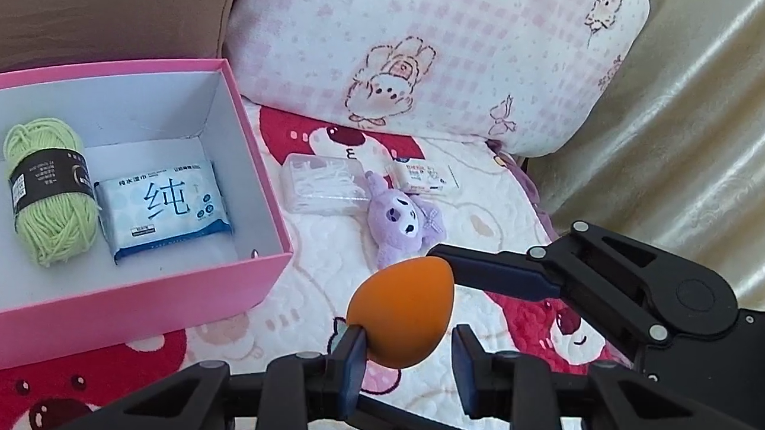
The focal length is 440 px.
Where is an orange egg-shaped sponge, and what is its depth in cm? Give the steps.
Position in the image: (403, 305)
Edge pixels: (383, 269), (433, 350)
Span in the image = √((433 - 383)² + (350 - 269)²) = 95 px
Physical span ≈ 3.6 cm
Depth = focal length × physical span / span in the image = 440 × 3.6 / 95 = 16.7 cm
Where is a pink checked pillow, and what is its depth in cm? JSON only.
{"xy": [413, 0], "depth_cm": 45.3}
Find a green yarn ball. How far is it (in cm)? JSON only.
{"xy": [58, 228], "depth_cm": 25.4}
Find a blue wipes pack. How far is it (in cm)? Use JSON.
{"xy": [163, 207], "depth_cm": 35.1}
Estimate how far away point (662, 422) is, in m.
0.064
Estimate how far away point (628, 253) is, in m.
0.178
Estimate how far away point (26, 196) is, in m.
0.240
